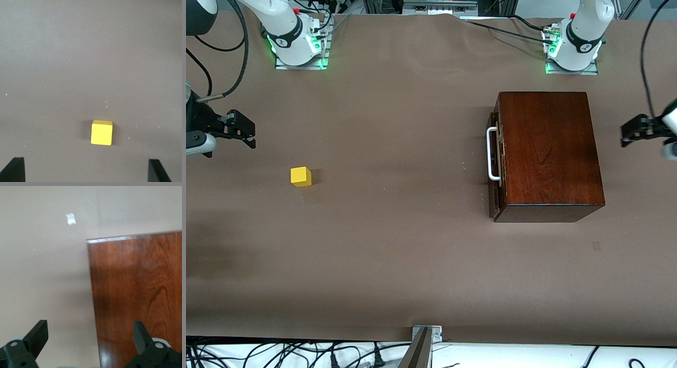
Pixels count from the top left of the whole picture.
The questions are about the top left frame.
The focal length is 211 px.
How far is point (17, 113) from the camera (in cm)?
56.3
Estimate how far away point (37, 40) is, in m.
0.55
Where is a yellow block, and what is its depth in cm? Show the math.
Location: (101, 132)
Edge pixels: (91, 132), (112, 133)
Span in the image = √((112 - 91)² + (133 - 132)²) = 21 px
Physical span ≈ 5.1 cm
Depth = focal length · physical span / span in the image = 211 · 5.1 / 21 = 51.2 cm
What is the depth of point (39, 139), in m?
0.57
